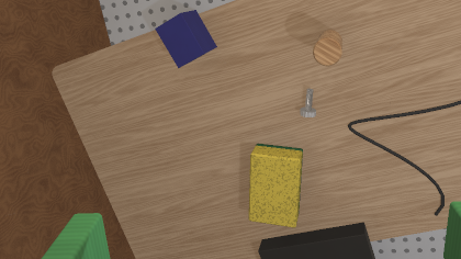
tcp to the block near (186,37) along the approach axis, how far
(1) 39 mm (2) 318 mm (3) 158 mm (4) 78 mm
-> (2)
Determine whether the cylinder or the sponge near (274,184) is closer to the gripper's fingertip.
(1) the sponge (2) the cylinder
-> (2)
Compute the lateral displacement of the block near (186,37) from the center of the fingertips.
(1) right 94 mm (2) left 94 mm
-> (2)
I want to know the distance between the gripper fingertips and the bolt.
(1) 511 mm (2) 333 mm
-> (2)
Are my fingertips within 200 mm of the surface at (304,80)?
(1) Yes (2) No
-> (2)
